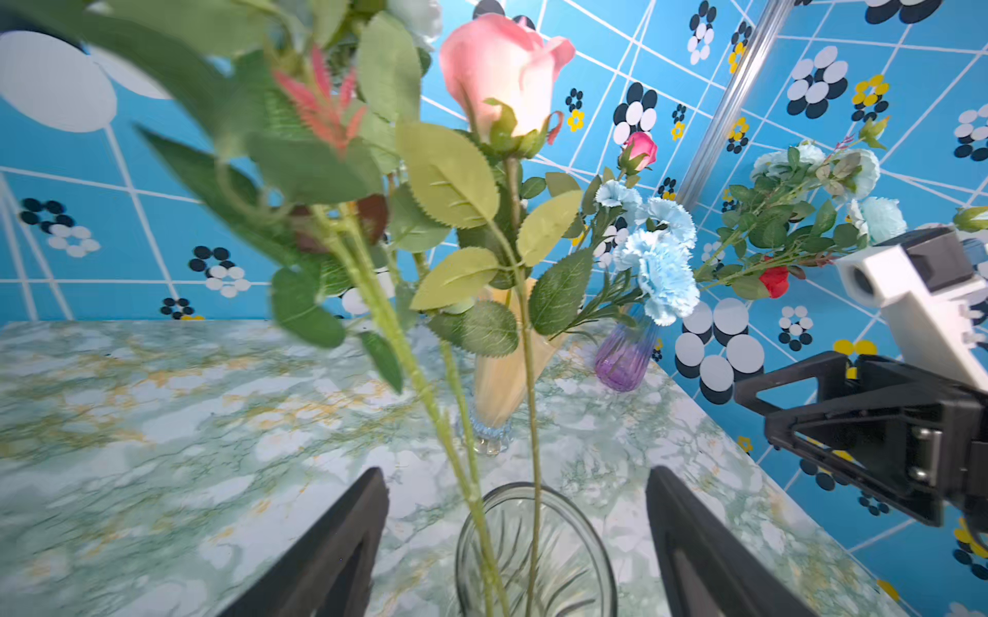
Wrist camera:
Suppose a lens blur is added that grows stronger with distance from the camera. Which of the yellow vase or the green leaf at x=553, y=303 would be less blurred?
the green leaf

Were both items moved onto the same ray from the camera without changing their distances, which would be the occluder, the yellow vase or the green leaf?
the green leaf

